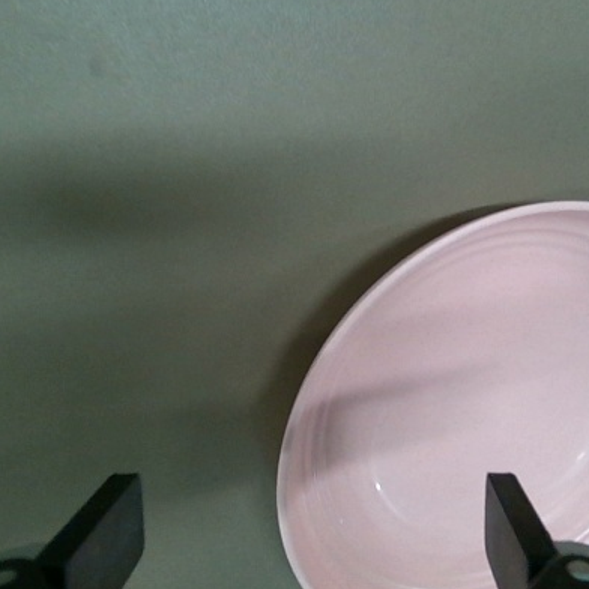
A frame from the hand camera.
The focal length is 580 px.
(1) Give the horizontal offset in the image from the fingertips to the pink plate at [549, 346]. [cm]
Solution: right: 9.2
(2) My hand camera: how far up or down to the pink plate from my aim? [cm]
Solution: up: 2.3
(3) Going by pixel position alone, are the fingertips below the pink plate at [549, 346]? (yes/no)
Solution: yes
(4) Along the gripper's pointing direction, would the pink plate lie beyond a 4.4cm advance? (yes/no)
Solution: yes
